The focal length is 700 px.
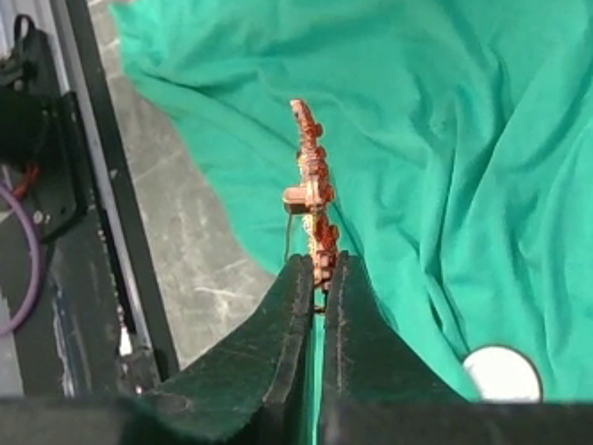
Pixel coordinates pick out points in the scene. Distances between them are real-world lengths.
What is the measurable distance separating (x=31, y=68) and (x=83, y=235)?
17.4cm

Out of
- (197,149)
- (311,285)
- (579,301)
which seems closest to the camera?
(311,285)

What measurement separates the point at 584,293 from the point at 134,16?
0.41 metres

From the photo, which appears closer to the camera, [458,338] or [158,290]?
[458,338]

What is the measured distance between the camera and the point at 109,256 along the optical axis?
1.783 ft

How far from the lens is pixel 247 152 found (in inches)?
18.32

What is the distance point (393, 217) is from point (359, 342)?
11.86 inches

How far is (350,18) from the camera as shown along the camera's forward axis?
0.43 m

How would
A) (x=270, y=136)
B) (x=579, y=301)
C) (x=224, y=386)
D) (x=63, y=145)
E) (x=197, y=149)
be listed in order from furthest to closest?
1. (x=63, y=145)
2. (x=197, y=149)
3. (x=270, y=136)
4. (x=579, y=301)
5. (x=224, y=386)

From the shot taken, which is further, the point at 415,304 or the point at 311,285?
the point at 415,304

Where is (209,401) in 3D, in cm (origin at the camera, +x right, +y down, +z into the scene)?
(-0.9, 1.9, 7.8)

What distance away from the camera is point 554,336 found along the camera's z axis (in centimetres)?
32.7

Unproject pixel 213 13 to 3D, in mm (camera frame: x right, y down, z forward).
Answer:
(-58, -147, 492)

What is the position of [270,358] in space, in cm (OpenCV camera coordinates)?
(-0.3, 1.7, 9.2)

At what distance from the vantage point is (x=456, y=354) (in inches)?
13.98

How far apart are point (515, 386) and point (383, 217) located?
11.5 cm

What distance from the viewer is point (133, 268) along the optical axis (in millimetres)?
531

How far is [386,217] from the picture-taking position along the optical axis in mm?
395

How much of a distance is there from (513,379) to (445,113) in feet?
0.48

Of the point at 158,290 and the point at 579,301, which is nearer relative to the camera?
the point at 579,301

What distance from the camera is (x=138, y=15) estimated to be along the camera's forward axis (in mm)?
564

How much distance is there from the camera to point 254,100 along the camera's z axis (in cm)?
47.5

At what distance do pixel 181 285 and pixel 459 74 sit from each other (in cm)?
24.0
